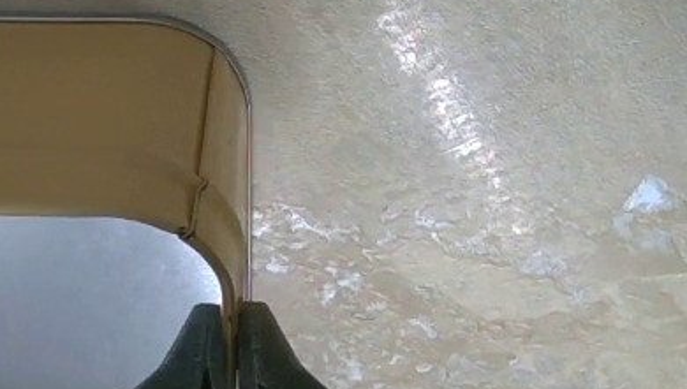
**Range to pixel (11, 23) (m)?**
approximately 0.145 m

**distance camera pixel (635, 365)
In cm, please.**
approximately 22.2 cm

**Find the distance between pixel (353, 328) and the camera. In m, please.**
approximately 0.207 m

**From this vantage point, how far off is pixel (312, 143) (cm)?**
approximately 17.0 cm

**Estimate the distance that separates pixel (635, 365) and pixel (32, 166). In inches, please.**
approximately 6.9 in

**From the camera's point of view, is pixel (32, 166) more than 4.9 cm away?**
yep

